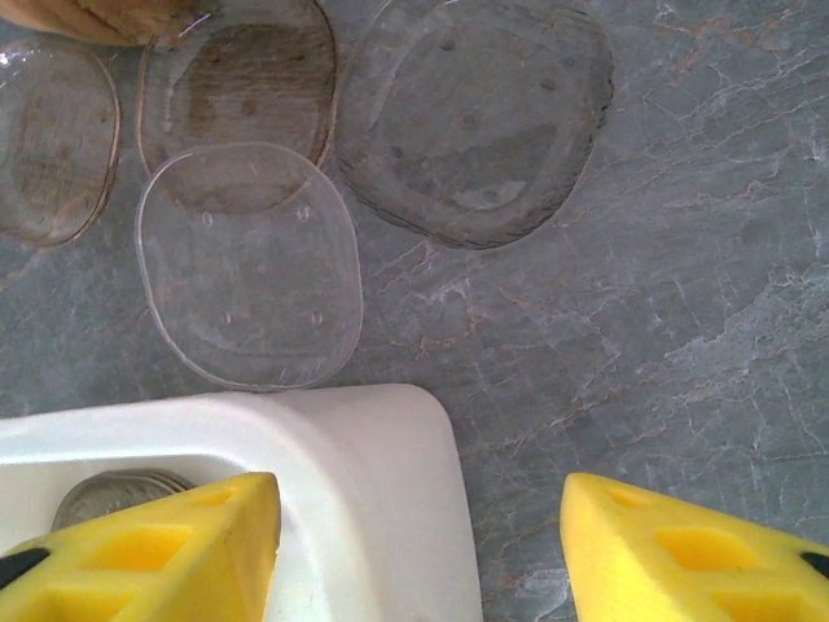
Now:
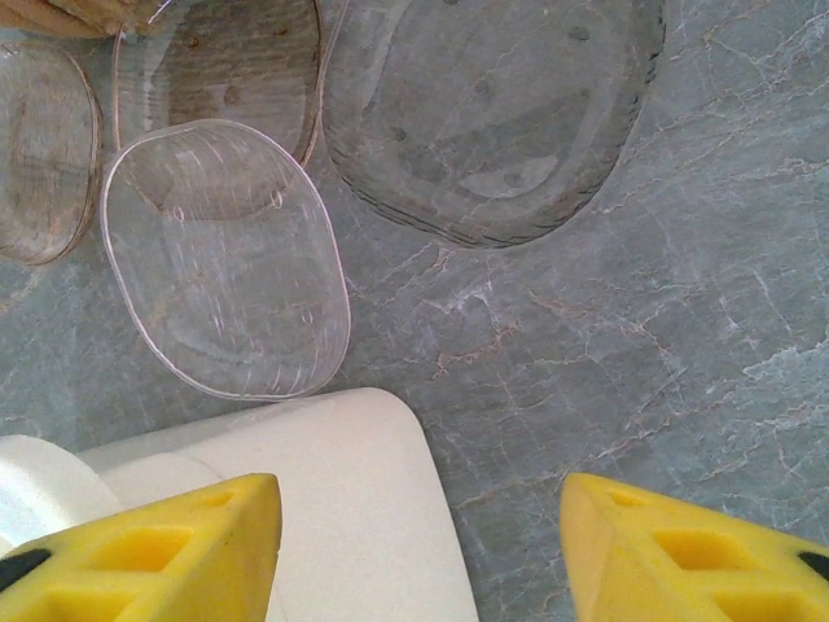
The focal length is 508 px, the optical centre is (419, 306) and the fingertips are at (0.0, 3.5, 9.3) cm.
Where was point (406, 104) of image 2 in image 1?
[404, 127]
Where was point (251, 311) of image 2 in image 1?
[266, 308]
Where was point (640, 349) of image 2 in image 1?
[586, 337]
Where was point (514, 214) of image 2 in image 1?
[491, 224]
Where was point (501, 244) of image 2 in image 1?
[480, 246]
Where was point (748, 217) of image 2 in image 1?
[670, 236]
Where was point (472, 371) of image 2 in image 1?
[449, 353]
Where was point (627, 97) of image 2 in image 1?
[583, 137]
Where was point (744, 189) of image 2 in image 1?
[668, 215]
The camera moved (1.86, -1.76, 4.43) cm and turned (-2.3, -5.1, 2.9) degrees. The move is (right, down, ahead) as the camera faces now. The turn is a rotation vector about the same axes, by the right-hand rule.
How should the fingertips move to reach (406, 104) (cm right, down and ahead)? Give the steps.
Same point in image 1: (404, 127)
Lens distortion: small
Corrected for the turn = (404, 127) rotated by (2.3, 5.1, -2.9) degrees = (440, 103)
Disparity in x = 440 − 406 = 34 px
Pixels from centre = 440 − 419 = 21 px
Depth = (focal length × move right − pixels from centre × move ahead) / disparity = (508 × 1.86 − 21 × 4.43) / 34 = (944.88 − 93.03) / 34 = 851.85 / 34 = 25.1 cm
Right of the camera = (x − centre x) × depth / focal length = (406 − 419) × 25.1 / 508 = -0.6 cm
Down from the camera = (y − centre y) × depth / focal length = (104 − 306) × 25.1 / 508 = -10.0 cm
Offset = (right, down, depth) − fingertips = (-0.6, -10.0, 25.1) − (0.0, 3.5, 9.3) = (-0.6, -13.5, 15.8) cm
Is that point where the fingertips would close? no
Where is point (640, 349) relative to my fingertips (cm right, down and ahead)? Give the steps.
Same point in image 1: (586, 337)
Lens distortion: small
Corrected for the turn = (586, 337) rotated by (2.3, 5.1, -2.9) degrees = (638, 307)
Disparity in y = 307 − 349 = -42 px
Pixels from centre = 307 − 306 = 1 px
Depth = (focal length × move down − pixels from centre × move ahead) / disparity = (508 × (-1.76) − 1 × 4.43) / (-42) = (-894.08 − 4.43) / (-42) = -898.51 / (-42) = 21.4 cm
Right of the camera = (x − centre x) × depth / focal length = (640 − 419) × 21.4 / 508 = 9.3 cm
Down from the camera = (y − centre y) × depth / focal length = (349 − 306) × 21.4 / 508 = 1.8 cm
Offset = (right, down, depth) − fingertips = (9.3, 1.8, 21.4) − (0.0, 3.5, 9.3) = (9.3, -1.7, 12.1) cm
Is that point where the fingertips would close? no
